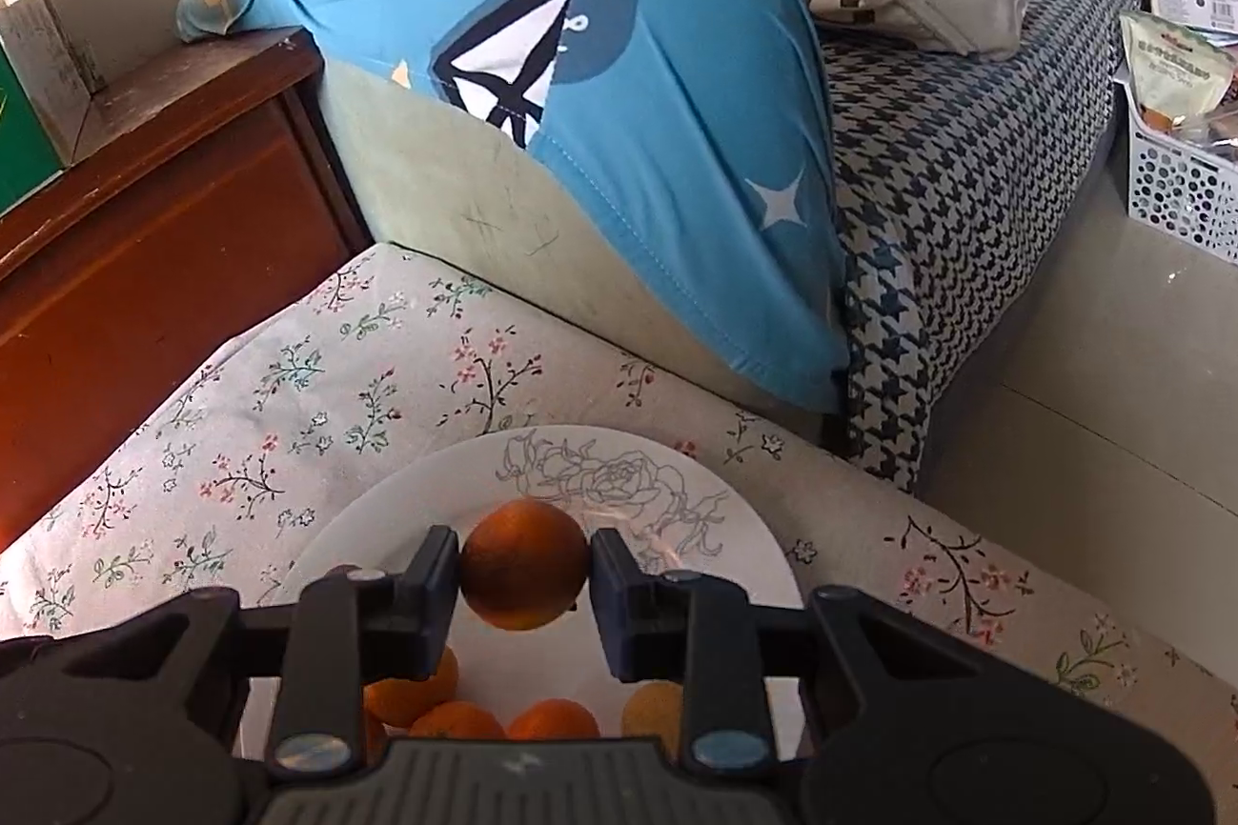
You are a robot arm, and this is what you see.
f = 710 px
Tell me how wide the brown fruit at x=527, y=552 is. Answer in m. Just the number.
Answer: 0.025
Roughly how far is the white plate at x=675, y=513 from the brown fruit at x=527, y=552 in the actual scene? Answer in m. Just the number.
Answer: 0.126
